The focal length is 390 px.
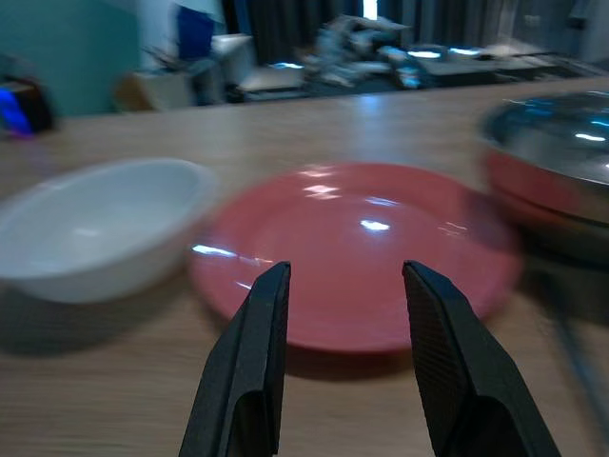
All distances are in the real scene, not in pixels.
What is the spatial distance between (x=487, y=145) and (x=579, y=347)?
0.409 ft

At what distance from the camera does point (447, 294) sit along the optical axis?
87 millimetres

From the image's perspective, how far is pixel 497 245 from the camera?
0.779 feet

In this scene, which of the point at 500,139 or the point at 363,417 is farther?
the point at 500,139

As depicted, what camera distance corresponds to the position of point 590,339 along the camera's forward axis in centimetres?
18.7

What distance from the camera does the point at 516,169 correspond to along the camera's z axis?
226 millimetres

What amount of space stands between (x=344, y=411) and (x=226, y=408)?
0.123 meters

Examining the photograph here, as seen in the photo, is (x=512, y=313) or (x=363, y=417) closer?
(x=363, y=417)

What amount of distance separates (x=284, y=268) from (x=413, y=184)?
24.1cm

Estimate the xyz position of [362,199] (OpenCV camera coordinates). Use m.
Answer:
(0.048, -0.022, 0.317)

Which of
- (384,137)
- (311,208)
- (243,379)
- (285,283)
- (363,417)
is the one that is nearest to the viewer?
(243,379)

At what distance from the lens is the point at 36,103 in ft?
1.934

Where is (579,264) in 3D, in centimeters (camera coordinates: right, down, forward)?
(16.7, 2.3, 23.2)

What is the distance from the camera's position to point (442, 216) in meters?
0.280

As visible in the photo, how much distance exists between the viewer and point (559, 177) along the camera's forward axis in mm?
204

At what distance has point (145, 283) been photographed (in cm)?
25.0

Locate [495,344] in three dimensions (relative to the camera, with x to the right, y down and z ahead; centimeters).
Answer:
(3.7, 2.3, 7.5)

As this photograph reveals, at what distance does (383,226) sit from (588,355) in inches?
5.52

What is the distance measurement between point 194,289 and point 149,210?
106 mm

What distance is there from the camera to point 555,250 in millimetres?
241

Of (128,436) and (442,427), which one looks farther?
(128,436)

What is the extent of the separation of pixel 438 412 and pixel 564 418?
0.382 feet

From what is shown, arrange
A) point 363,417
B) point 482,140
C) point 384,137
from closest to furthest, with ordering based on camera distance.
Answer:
1. point 363,417
2. point 482,140
3. point 384,137
